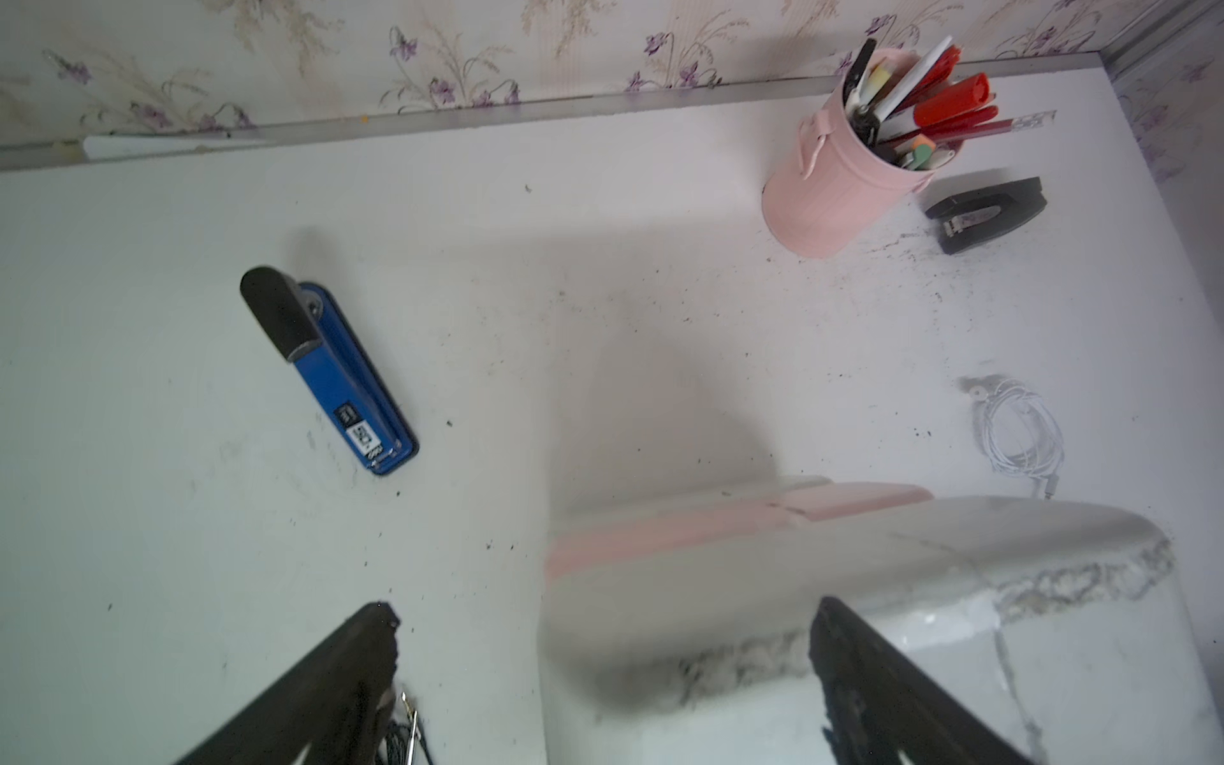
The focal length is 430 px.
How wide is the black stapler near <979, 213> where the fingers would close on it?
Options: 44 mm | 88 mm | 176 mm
44 mm
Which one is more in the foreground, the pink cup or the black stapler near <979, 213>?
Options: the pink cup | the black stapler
the pink cup
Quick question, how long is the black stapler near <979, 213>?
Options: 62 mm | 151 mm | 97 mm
97 mm
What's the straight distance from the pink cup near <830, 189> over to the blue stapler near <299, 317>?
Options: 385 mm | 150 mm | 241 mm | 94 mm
385 mm
